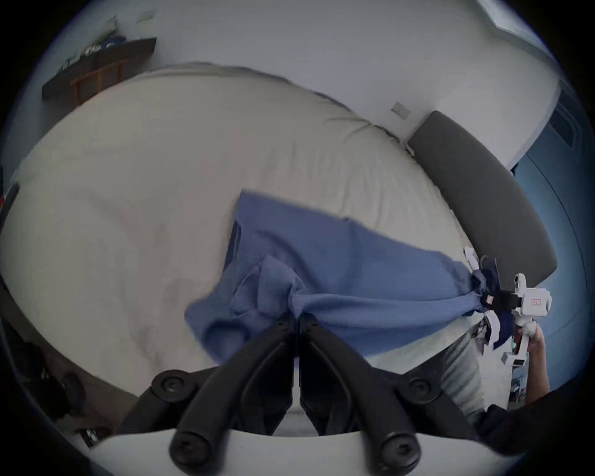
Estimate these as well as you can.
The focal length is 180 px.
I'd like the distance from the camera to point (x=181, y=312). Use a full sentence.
Point (x=181, y=312) is at a depth of 127 mm.

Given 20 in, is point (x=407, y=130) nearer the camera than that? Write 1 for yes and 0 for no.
0

